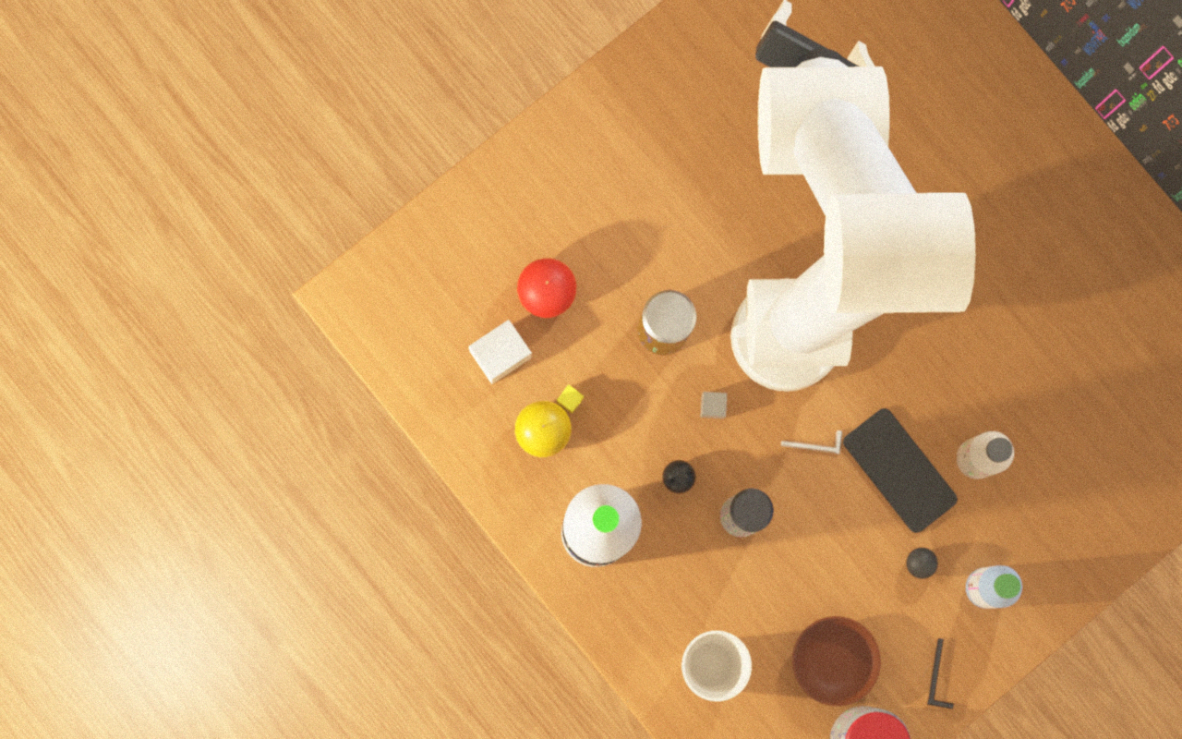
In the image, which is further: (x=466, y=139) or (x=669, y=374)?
(x=466, y=139)

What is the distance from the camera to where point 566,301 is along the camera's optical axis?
2566mm

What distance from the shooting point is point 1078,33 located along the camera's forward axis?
2555 millimetres

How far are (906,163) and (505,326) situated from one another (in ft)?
1.863

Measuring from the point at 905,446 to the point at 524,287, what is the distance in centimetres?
52.5

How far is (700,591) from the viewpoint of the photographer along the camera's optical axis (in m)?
2.579

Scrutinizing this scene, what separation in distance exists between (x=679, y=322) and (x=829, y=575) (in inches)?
15.05

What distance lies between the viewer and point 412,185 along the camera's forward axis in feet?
11.478

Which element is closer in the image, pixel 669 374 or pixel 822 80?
pixel 822 80

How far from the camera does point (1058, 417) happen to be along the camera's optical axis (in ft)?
8.602

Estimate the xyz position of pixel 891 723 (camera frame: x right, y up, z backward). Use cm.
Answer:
(36.0, -42.5, -245.2)

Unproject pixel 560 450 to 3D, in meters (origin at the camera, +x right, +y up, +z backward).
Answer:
(-0.039, -0.101, -2.557)

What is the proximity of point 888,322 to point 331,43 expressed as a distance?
131.9cm

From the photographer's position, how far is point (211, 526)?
11.202ft

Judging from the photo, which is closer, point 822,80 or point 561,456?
point 822,80

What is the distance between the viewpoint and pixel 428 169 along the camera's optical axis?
11.492 ft

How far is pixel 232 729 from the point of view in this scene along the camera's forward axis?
3.373 metres

